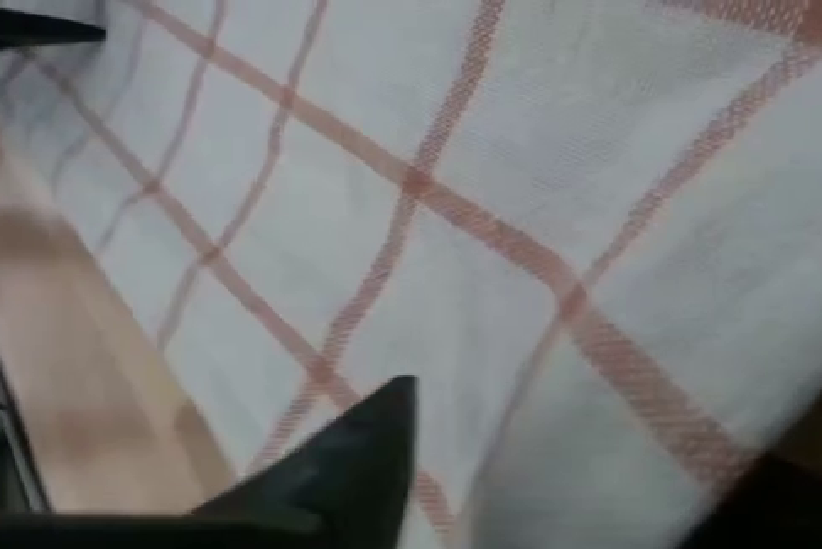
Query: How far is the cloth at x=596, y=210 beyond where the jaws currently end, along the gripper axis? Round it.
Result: roughly 0.01 meters
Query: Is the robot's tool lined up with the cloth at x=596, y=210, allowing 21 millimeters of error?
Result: no
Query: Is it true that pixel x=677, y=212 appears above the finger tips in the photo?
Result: yes
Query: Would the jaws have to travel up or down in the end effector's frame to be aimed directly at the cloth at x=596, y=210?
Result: up
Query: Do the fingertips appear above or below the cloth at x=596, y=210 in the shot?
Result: below
